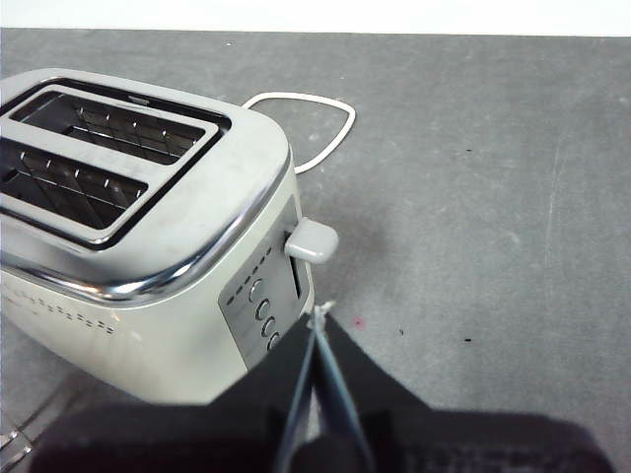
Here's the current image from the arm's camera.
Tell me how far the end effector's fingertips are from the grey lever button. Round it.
14 centimeters
